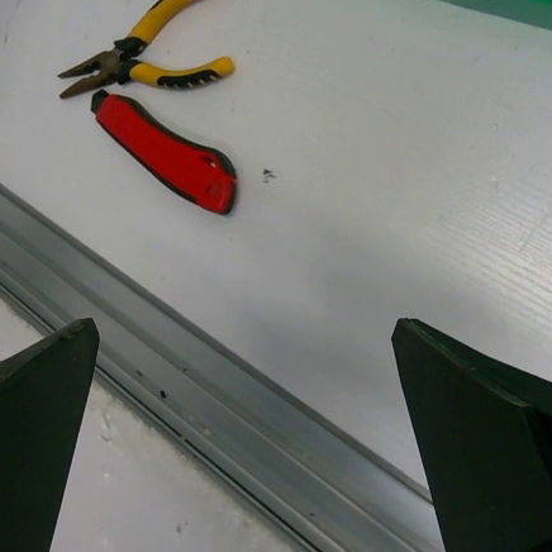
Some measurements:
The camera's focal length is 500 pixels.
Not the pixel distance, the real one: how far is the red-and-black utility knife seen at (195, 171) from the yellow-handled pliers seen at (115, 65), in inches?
Approximately 4.7 in.
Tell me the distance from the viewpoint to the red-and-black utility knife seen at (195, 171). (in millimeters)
About 331 mm from the camera.
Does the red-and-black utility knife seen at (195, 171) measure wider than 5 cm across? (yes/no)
no
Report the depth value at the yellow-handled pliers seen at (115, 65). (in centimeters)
The yellow-handled pliers seen at (115, 65) sits about 37.7 cm away.
